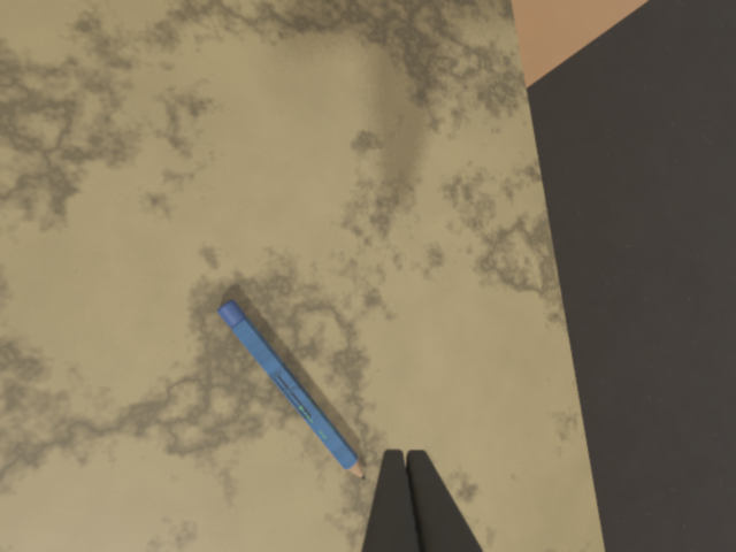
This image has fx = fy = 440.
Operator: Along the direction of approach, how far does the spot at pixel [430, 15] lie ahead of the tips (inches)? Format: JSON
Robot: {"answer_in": 6.5}
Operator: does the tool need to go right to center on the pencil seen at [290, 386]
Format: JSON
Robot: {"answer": false}
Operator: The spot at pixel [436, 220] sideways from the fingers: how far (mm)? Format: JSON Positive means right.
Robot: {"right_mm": 28}
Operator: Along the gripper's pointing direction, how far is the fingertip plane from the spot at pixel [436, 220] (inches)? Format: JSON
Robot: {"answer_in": 5.3}
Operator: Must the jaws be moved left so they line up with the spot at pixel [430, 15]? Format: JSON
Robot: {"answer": false}
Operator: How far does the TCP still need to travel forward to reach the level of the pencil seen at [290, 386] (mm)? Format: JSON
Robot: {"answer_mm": 78}
